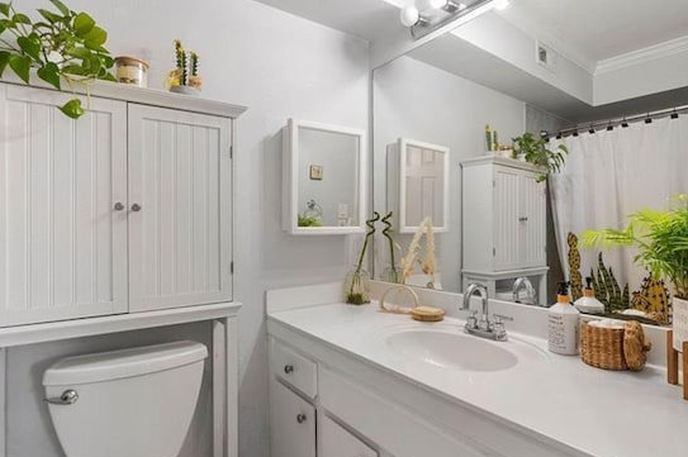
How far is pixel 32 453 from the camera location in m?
1.37

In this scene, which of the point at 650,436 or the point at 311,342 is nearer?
the point at 650,436

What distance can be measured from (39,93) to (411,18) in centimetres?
142

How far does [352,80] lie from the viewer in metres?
2.07

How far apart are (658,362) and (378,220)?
4.21ft

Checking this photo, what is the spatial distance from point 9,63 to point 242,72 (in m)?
0.85

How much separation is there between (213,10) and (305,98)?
1.72ft

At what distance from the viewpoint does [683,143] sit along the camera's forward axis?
3.46 ft

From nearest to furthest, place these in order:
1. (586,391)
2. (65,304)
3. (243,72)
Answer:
(586,391) → (65,304) → (243,72)

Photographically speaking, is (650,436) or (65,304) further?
(65,304)

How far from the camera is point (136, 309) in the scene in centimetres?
133

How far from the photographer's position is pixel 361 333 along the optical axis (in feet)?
4.68

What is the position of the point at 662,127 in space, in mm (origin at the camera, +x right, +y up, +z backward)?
(903, 288, -1097)

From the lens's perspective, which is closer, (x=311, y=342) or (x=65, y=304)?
(x=65, y=304)

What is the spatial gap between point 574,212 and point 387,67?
3.97ft

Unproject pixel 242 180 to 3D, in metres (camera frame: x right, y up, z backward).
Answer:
(-0.45, 0.21, -1.75)

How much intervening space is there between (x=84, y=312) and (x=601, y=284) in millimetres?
1622

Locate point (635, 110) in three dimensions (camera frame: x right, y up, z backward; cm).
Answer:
(88, 35, -117)

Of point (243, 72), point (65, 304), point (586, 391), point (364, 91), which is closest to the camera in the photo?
point (586, 391)

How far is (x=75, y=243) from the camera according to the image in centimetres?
124

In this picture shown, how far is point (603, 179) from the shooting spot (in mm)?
1227

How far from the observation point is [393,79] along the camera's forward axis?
200 cm

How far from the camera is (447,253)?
174cm
